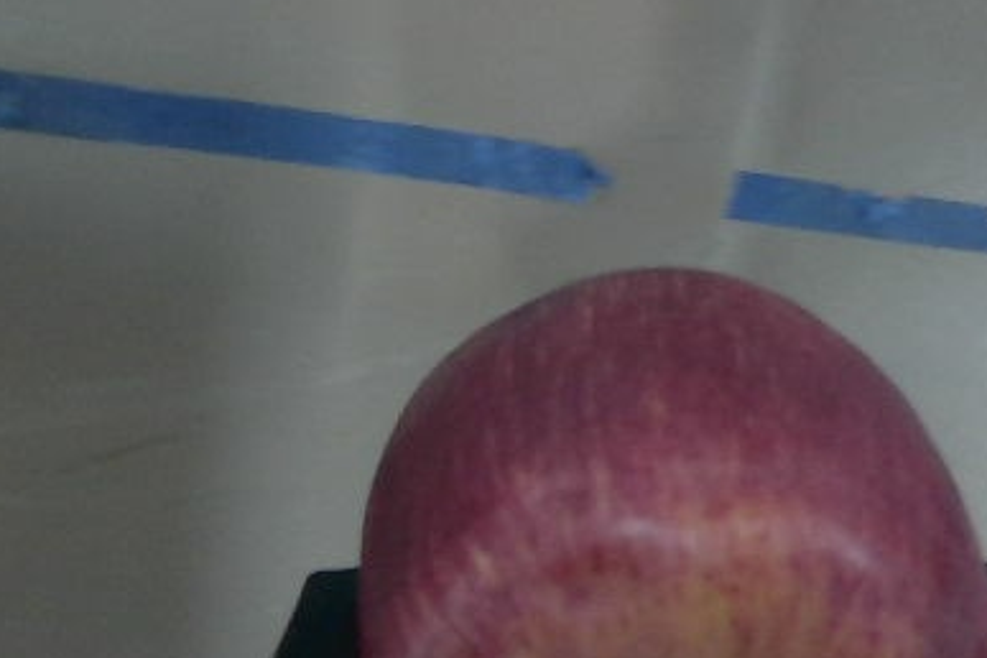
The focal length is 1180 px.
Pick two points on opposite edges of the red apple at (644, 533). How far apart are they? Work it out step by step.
Physical size ≈ 6.5 cm
Edge pixels: (365, 533), (970, 533)
Size in pixels = 970 - 365 = 605 px
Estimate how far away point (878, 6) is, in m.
0.23
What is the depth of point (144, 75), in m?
0.20
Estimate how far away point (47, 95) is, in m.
0.20
